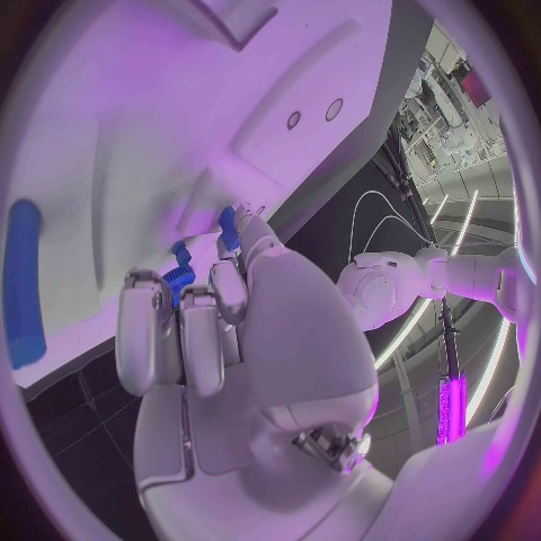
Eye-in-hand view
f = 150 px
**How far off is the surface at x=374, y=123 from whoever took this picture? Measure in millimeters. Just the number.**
189

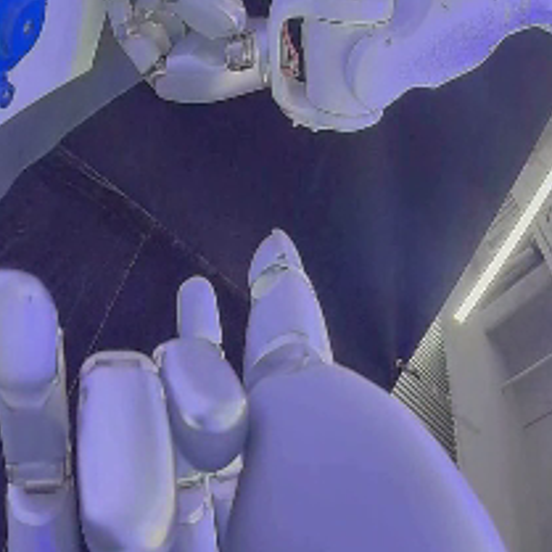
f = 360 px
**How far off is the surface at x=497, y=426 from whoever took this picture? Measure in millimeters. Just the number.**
2215

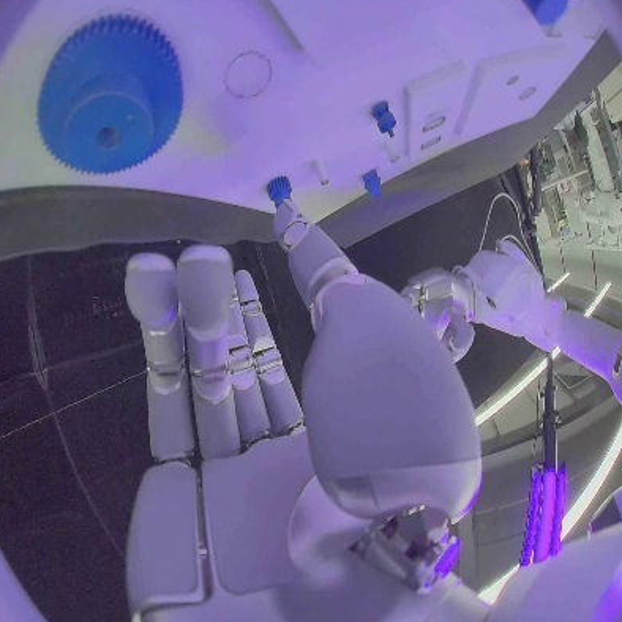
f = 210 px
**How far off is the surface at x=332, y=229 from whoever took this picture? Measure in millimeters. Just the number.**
430

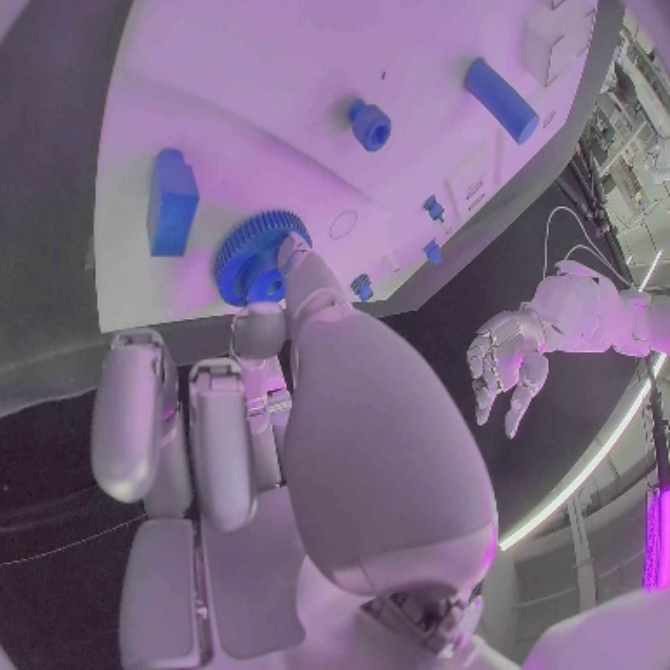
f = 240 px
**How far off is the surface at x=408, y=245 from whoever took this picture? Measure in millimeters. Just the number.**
260

